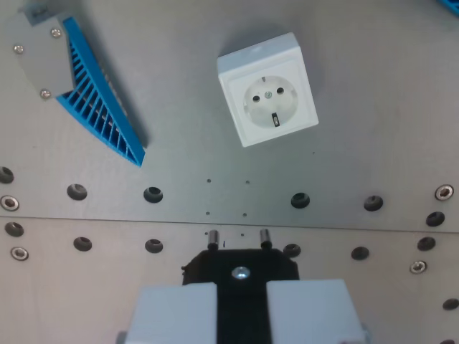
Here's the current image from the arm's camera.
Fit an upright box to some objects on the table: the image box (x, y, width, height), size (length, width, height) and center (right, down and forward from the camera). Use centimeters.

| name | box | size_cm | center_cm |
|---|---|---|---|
| white power socket | [217, 33, 101, 114] | [6.2, 6.0, 5.0] | [2.9, -6.6, 33.7] |

